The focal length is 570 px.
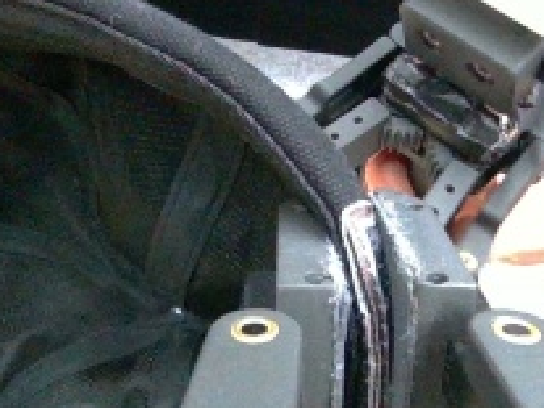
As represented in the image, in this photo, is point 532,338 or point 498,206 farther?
point 498,206

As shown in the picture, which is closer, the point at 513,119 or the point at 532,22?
the point at 532,22

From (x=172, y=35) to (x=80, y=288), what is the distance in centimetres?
11.5

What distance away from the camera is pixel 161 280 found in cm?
18.2

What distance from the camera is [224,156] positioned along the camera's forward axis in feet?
0.53

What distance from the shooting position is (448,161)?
19.4 centimetres

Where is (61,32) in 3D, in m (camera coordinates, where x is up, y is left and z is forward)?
(0.029, 0.036, 0.099)

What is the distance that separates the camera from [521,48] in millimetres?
169

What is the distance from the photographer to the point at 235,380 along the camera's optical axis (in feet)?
0.20

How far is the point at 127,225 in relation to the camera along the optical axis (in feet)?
0.58

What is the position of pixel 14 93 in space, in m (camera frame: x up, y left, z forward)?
(0.031, 0.073, 0.166)

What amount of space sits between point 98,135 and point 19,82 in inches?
0.99

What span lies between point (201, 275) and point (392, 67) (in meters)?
0.10

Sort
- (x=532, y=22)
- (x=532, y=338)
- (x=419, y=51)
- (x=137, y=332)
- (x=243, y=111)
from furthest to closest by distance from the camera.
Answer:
(x=419, y=51) → (x=137, y=332) → (x=532, y=22) → (x=243, y=111) → (x=532, y=338)

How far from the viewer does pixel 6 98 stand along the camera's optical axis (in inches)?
6.55

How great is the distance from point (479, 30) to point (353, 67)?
0.05 m

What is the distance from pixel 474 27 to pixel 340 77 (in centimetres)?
5.3

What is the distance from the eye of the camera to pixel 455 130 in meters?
0.19

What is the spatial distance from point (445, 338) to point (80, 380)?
0.13m

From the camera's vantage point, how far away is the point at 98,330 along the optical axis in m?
0.18

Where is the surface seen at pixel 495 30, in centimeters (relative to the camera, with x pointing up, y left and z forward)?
(5.4, -6.9, 17.3)

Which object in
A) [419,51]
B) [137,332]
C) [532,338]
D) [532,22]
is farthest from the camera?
[419,51]

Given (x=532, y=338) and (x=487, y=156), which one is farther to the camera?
(x=487, y=156)
